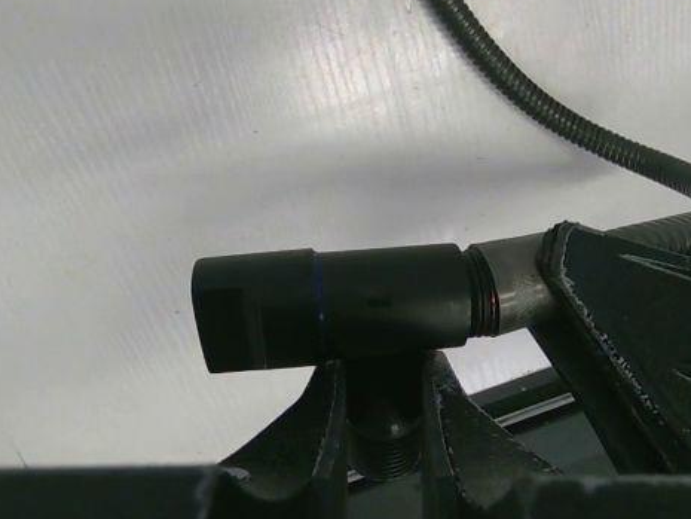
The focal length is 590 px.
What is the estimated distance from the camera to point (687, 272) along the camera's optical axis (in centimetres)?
11.2

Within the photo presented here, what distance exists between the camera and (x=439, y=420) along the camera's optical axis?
0.095 meters

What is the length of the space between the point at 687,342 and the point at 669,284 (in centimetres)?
1.2

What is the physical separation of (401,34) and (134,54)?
11.5cm

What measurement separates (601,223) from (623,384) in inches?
8.97

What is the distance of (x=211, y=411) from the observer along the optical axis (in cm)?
31.4

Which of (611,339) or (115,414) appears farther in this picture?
(115,414)

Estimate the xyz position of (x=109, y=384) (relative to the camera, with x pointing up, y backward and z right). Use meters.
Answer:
(-0.063, -0.301, -0.118)

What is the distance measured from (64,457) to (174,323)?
96 mm

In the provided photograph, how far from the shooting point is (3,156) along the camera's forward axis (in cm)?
26.0

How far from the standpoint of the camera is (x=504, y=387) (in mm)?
338

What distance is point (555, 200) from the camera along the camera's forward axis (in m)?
0.304

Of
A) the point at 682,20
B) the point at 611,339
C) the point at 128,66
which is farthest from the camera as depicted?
the point at 682,20

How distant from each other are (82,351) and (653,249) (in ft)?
0.872

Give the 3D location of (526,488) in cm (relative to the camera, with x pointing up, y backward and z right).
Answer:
(-1.4, -3.5, 1.1)

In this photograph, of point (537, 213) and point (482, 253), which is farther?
point (537, 213)

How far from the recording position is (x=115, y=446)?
312 millimetres

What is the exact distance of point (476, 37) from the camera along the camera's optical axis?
264 millimetres

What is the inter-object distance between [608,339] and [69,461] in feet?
0.972

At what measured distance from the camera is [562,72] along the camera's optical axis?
284 mm

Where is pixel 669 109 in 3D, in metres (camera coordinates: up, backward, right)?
(0.080, -0.298, 0.172)

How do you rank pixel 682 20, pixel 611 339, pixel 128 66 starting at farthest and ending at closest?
pixel 682 20, pixel 128 66, pixel 611 339

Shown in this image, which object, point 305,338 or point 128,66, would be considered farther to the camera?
point 128,66
